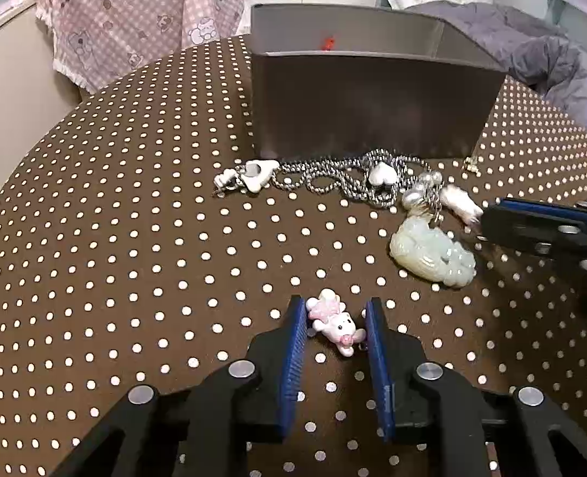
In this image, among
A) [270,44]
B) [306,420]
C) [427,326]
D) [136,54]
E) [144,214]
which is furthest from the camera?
[136,54]

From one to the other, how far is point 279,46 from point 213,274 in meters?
0.168

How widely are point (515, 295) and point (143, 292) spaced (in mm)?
173

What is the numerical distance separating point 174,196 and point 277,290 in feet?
0.254

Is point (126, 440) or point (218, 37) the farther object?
point (218, 37)

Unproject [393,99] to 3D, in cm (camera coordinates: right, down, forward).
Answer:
(5.0, -7.2, 15.7)

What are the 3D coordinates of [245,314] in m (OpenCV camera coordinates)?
(-0.020, 0.030, 0.132)

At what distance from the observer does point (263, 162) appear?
0.177 metres

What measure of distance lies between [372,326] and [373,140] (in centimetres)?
11.2

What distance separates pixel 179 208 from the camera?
0.539 ft

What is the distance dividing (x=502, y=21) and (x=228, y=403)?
64.40 inches

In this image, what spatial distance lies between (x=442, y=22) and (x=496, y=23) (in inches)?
51.96

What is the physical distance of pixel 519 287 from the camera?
0.455 feet

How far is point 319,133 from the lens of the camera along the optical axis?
0.556ft

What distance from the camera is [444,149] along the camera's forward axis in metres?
0.190

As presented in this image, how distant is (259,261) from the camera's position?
14.8cm

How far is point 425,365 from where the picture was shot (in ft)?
0.268

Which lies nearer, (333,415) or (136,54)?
(333,415)

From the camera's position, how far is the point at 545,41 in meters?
0.726

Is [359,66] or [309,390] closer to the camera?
[309,390]

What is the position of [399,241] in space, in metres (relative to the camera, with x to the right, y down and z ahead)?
(0.048, 0.001, 0.147)

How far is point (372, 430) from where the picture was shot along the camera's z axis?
0.104 metres

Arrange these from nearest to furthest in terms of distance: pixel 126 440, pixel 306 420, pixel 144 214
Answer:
pixel 126 440
pixel 306 420
pixel 144 214
